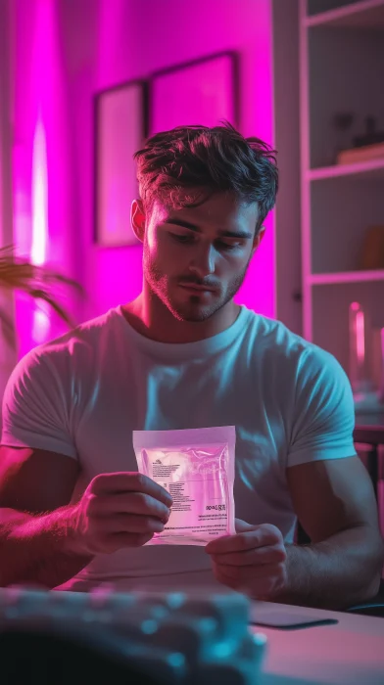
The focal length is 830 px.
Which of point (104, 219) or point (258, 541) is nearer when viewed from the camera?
point (258, 541)

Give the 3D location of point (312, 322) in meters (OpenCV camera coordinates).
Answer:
(0.39, -0.06, 2.67)

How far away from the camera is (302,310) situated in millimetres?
2729

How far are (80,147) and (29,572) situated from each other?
2.97 metres

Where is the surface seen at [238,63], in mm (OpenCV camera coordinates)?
(175, -1051, 3104)

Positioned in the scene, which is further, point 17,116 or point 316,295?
point 17,116

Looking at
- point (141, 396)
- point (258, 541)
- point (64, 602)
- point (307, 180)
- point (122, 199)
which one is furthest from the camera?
point (122, 199)

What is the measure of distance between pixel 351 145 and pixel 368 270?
1.44 feet

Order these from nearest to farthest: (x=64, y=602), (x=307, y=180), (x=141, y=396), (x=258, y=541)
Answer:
(x=64, y=602), (x=258, y=541), (x=141, y=396), (x=307, y=180)

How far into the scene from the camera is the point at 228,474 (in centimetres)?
109

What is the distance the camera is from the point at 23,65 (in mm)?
4105

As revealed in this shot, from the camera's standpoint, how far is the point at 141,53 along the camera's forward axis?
359 cm

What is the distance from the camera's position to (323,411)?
1.38 meters

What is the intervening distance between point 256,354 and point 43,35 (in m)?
3.11

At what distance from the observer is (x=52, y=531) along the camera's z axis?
1174 millimetres

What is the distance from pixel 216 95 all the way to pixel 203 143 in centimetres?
180

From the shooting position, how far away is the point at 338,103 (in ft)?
8.86

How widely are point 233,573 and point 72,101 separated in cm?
332

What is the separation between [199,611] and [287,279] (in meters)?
2.27

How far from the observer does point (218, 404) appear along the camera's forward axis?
138 cm

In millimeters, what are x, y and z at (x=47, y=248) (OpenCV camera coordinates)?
(-698, -457, 3988)

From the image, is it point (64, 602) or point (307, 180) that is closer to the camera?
point (64, 602)

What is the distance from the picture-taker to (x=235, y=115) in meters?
3.09
